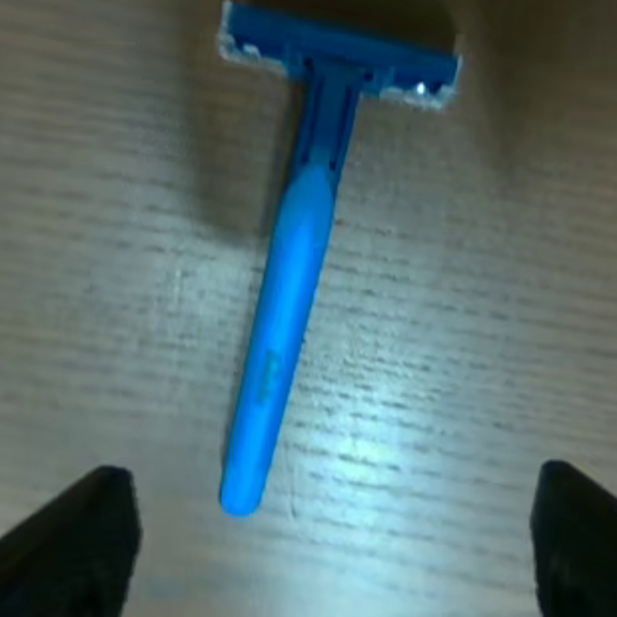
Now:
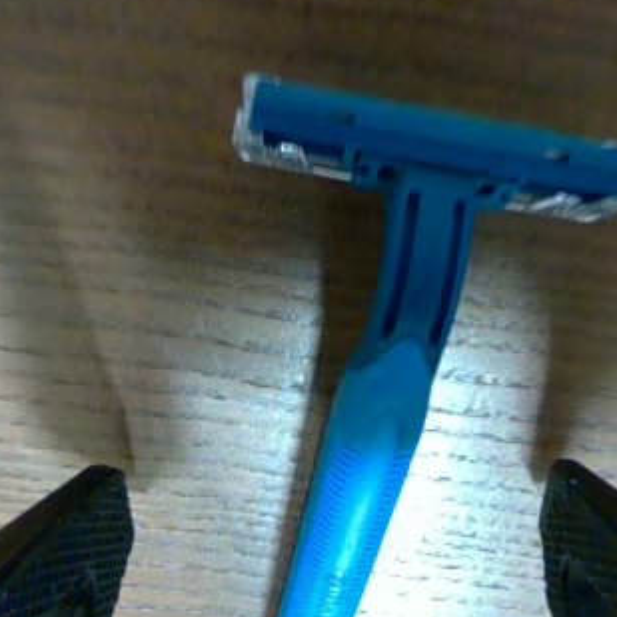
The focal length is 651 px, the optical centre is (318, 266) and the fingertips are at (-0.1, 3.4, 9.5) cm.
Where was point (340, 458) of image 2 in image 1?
[277, 251]
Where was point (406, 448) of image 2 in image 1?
[319, 242]
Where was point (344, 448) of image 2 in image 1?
[281, 242]
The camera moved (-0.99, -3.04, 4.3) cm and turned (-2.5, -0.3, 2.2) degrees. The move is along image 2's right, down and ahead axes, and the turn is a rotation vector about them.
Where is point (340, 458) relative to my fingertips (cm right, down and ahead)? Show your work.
Match in image 1: (277, 251)
Lens distortion: small
With the camera's turn undone = (277, 251) rotated by (2.5, 0.3, -2.2) degrees = (279, 224)
Disparity in y = 224 − 458 = -234 px
Pixels from centre = 224 − 266 = -42 px
Depth = (focal length × move down − pixels from centre × move ahead) ÷ disparity = (651 × (-3.04) − (-42) × 4.3) ÷ (-234) = (-1979.04 − (-180.6)) ÷ (-234) = -1798.44 ÷ (-234) = 7.7 cm
Right of the camera = (x − centre x) × depth ÷ focal length = (340 − 318) × 7.7 ÷ 651 = 0.3 cm
Down from the camera = (y − centre y) × depth ÷ focal length = (458 − 266) × 7.7 ÷ 651 = 2.3 cm
From the fingertips = (right, down, depth) − fingertips = (0.3, 2.3, 7.7) − (-0.1, 3.4, 9.5) = (0.4, -1.1, -1.8) cm
Would closing now pinch that exact spot? maybe
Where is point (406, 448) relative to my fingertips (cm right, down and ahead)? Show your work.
Match in image 1: (319, 242)
Lens distortion: small
With the camera's turn undone = (319, 242) rotated by (2.5, 0.3, -2.2) degrees = (321, 213)
Disparity in y = 213 − 448 = -235 px
Pixels from centre = 213 − 266 = -53 px
Depth = (focal length × move down − pixels from centre × move ahead) ÷ disparity = (651 × (-3.04) − (-53) × 4.3) ÷ (-235) = (-1979.04 − (-227.9)) ÷ (-235) = -1751.14 ÷ (-235) = 7.5 cm
Right of the camera = (x − centre x) × depth ÷ focal length = (406 − 318) × 7.5 ÷ 651 = 1.0 cm
Down from the camera = (y − centre y) × depth ÷ focal length = (448 − 266) × 7.5 ÷ 651 = 2.1 cm
From the fingertips = (right, down, depth) − fingertips = (1.0, 2.1, 7.5) − (-0.1, 3.4, 9.5) = (1.1, -1.3, -2.0) cm
Would closing now pinch that exact spot? no
